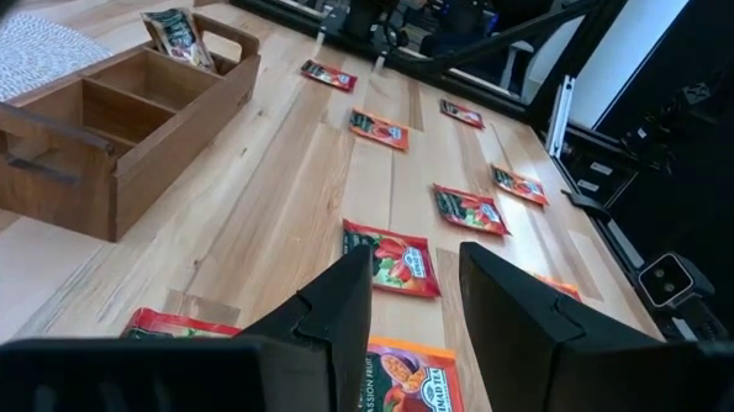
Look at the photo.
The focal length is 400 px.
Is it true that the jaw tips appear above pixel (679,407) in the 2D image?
Yes.
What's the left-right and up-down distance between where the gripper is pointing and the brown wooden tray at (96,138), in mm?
Slide 155 mm left and 13 mm up.
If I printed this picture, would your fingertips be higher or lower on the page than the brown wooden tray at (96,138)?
In the picture, the fingertips appear lower than the brown wooden tray at (96,138).
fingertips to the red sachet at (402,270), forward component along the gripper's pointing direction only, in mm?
Estimated 168 mm.
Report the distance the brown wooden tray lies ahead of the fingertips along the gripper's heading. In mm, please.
100 mm ahead.
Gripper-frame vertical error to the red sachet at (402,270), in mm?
Go 102 mm down.
